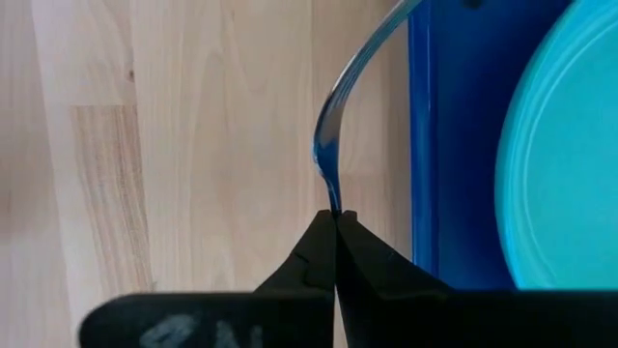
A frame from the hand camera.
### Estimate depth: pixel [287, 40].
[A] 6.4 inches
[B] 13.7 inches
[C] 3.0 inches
A

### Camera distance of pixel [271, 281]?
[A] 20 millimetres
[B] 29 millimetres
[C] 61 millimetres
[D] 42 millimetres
C

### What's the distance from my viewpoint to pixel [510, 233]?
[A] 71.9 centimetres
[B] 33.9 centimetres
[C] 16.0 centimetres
C

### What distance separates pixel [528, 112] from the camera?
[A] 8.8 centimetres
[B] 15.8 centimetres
B

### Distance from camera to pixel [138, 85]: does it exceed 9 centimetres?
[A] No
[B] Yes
B

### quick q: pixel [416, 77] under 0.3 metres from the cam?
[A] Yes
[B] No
A

